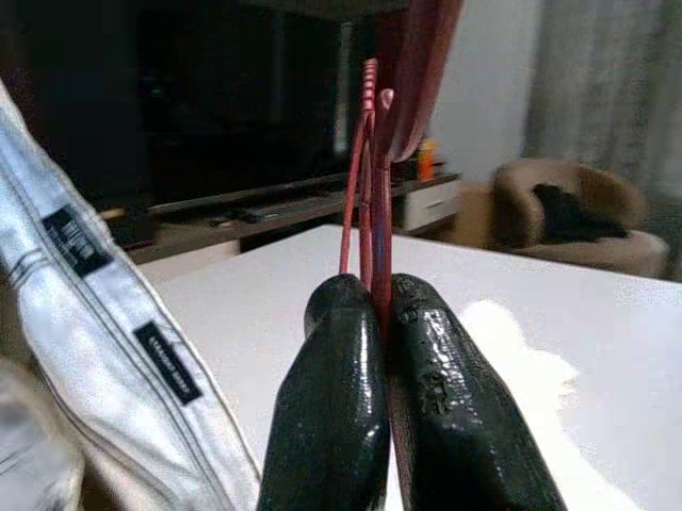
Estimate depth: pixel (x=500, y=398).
6.2 cm
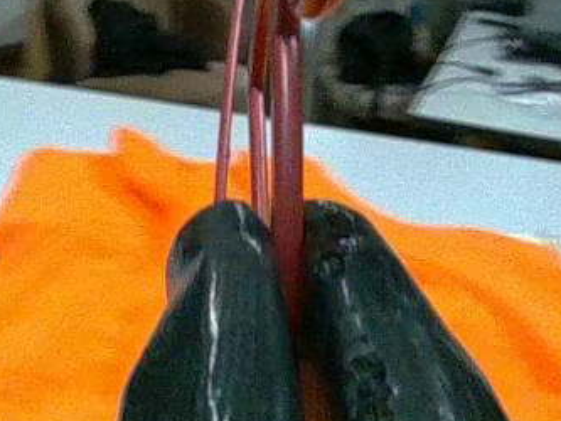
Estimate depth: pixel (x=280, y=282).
8.1 cm
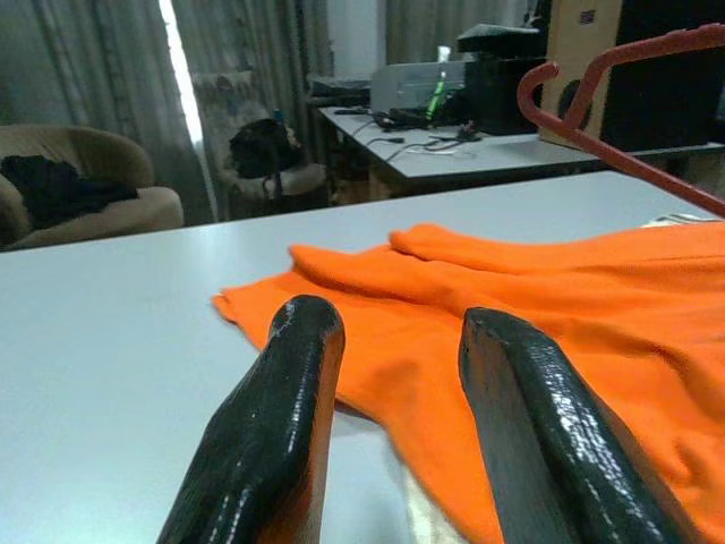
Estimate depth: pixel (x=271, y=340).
8.0 cm
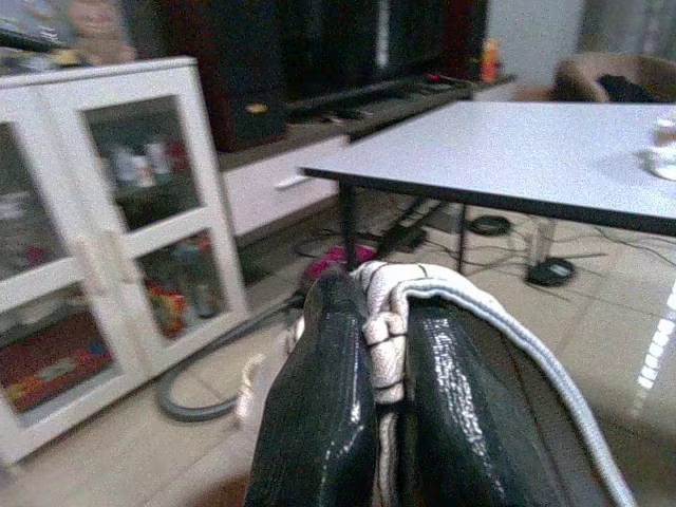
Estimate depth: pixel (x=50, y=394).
100.2 cm
